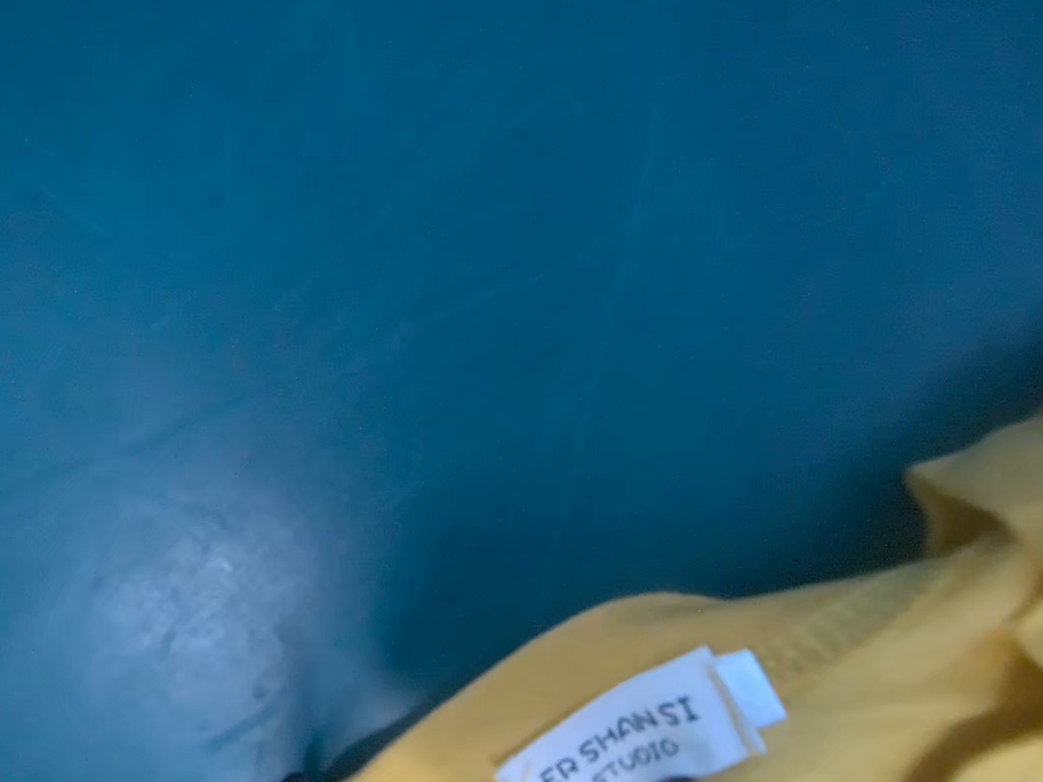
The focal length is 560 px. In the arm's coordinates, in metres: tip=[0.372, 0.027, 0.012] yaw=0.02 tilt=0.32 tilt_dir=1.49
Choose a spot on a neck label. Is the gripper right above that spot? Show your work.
Neck label: pixel (638, 741)
Going straight down, the gripper lands at: (480, 765)
Offset right in the picture ≈ 0.023 m
Offset up in the picture ≈ 0.010 m
Picture right, in the arm's axes = (cos(yaw), sin(yaw)) = (cos(0.02), sin(0.02)) = (1.000, 0.020)
Picture up, in the arm's axes = (-sin(yaw), cos(yaw)) = (-0.020, 1.000)
Move = offset right × picture right + offset up × picture up = 0.023 × (1.000, 0.020) + 0.010 × (-0.020, 1.000) = (0.023, 0.010) m
New position = tip + move = (0.372, 0.027) + (0.023, 0.010) = (0.395, 0.037) m
Distance to move = √(0.023² + 0.010²) = 0.025 m
Lined up (within 0.02 m)? 0.025 ≥ 0.02, so no
